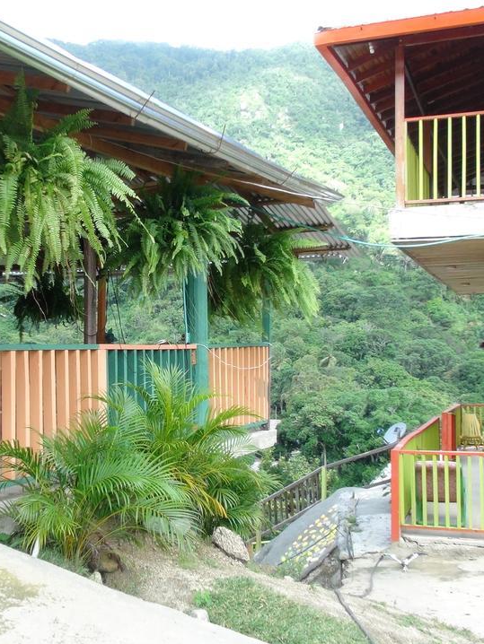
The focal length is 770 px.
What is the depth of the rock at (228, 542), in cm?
541.4
